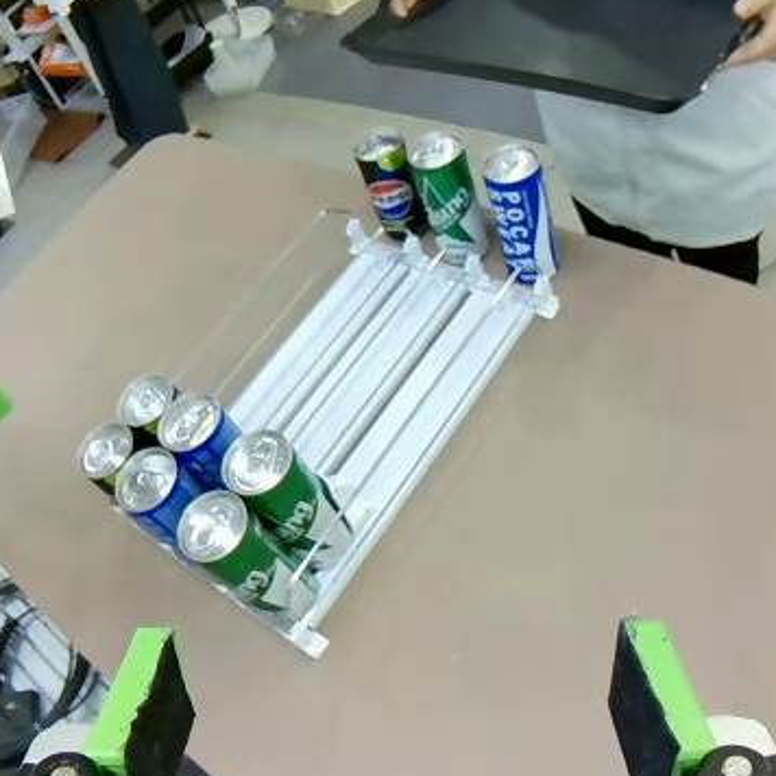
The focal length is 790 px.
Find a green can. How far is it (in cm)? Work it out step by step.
Pixel: (264, 469)
Edge pixels: (264, 522), (314, 474)
Size in pixels = √((314 − 264)² + (522 − 474)²) = 69 px
True size ≈ 4.9 cm
Depth = focal length × true size ÷ size in pixels = 790 × 4.9 ÷ 69 = 56.1 cm
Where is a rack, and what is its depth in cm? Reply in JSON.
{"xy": [365, 376], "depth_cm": 72.1}
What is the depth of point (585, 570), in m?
0.568
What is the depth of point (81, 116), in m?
3.019
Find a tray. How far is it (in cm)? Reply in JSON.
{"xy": [602, 27], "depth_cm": 62.4}
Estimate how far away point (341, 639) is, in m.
0.587
